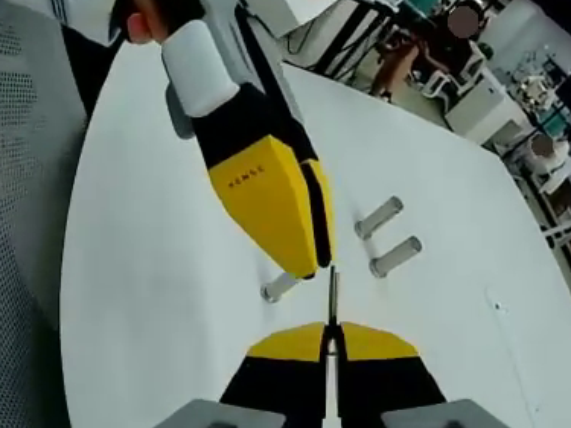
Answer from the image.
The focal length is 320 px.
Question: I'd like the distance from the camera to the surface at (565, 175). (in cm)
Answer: 299.9 cm

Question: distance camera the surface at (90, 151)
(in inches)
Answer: 10.5 in

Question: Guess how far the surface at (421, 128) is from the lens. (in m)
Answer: 0.679 m

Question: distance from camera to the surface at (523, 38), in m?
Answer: 3.868 m

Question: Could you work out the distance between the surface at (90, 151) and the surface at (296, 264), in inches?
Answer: 10.1 in

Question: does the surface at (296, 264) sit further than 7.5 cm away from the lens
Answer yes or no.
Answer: yes

